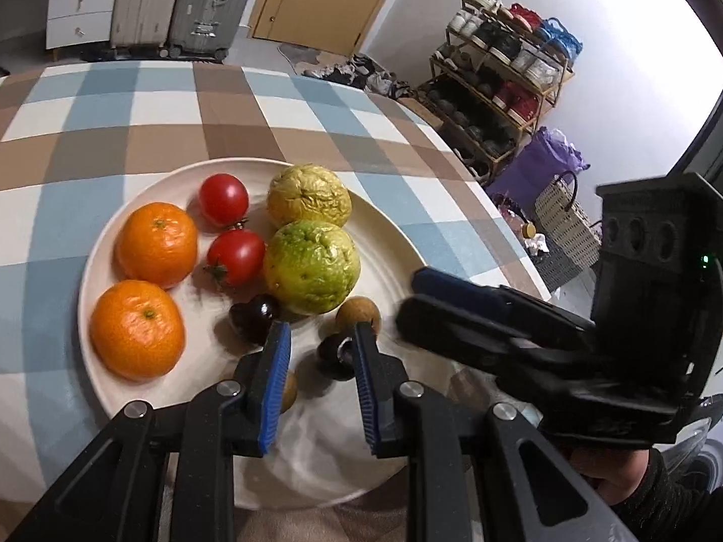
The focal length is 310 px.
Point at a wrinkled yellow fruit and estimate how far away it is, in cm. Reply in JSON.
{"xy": [309, 195], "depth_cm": 16.9}
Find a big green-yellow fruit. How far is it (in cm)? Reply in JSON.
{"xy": [312, 267], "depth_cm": 13.6}
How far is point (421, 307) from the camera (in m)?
0.12
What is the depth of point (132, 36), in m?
1.00
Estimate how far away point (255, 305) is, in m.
0.14
